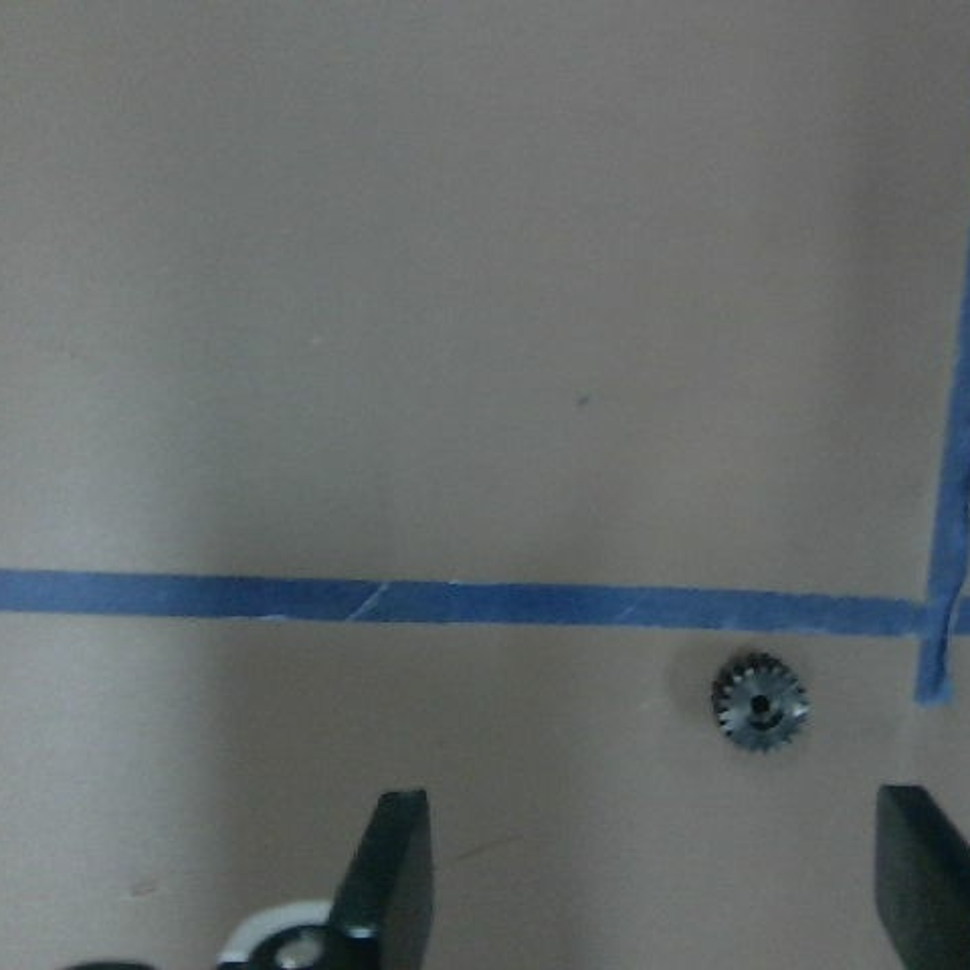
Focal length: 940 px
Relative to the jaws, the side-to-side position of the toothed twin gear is three centimetres right.
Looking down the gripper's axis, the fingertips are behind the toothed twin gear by seven centimetres.
